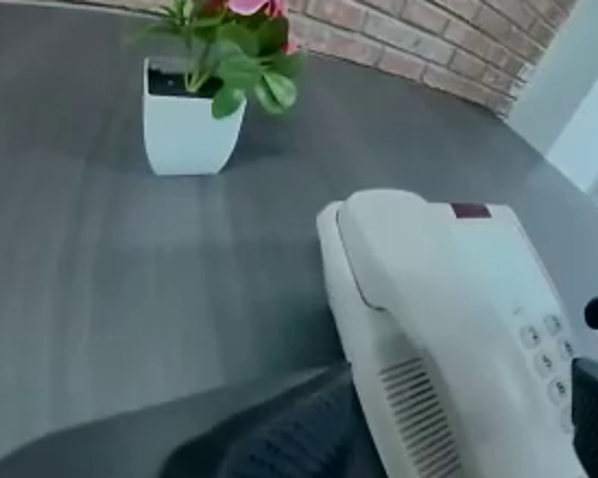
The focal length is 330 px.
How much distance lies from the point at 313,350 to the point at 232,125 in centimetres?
15.9

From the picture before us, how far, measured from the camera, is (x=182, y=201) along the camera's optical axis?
252mm

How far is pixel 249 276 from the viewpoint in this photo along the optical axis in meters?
0.22

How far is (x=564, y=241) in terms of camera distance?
34.3 centimetres

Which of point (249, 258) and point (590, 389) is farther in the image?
point (249, 258)

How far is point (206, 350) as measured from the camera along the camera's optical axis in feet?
0.60

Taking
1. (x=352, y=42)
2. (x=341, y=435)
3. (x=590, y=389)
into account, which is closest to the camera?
(x=590, y=389)

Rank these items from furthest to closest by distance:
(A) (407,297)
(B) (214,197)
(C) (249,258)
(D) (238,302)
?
(B) (214,197), (C) (249,258), (D) (238,302), (A) (407,297)

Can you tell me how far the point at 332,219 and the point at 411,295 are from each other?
2.13 inches

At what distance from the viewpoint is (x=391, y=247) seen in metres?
0.14

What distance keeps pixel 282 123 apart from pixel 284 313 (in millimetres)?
232

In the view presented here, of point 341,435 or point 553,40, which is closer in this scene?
point 341,435

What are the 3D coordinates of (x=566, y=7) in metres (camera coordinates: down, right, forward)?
(-0.625, 0.632, 0.532)

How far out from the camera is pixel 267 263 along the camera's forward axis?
232 mm

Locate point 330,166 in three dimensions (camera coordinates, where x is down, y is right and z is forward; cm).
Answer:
(-7.1, 2.9, 32.8)

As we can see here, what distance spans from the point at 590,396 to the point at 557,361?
0.419 ft

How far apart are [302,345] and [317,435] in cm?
11.4

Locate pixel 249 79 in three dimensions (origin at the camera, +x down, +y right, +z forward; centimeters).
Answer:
(-9.8, -3.6, 20.7)

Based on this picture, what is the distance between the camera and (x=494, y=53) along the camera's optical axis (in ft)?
2.07

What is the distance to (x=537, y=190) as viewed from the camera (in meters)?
0.44

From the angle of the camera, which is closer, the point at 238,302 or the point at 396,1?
the point at 238,302

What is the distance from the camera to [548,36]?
23.47 inches

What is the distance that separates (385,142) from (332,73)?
217 millimetres
